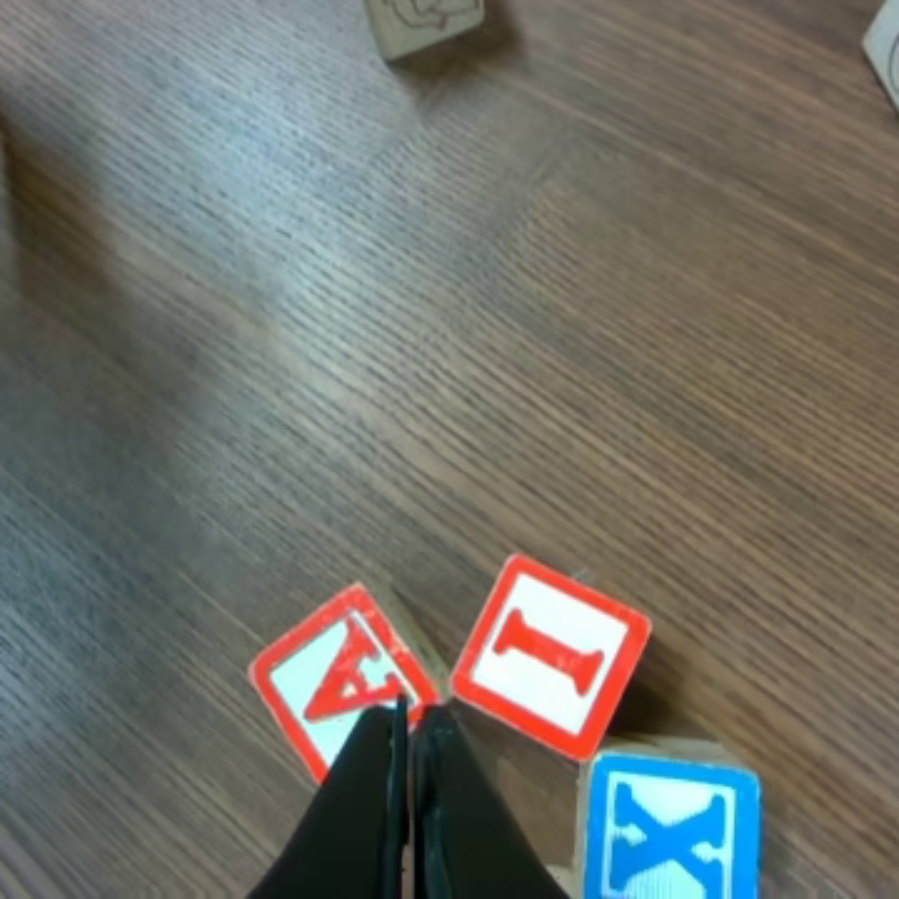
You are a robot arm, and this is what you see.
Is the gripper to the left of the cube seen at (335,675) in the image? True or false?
false
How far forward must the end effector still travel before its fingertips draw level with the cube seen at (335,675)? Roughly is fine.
The approach-axis offset between the TCP and the cube seen at (335,675) is 5 cm.
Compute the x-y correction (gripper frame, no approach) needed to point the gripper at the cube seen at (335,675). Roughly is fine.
The in-plane displacement from the gripper axis to the cube seen at (335,675) amounts to 1 cm to the left and 4 cm down.
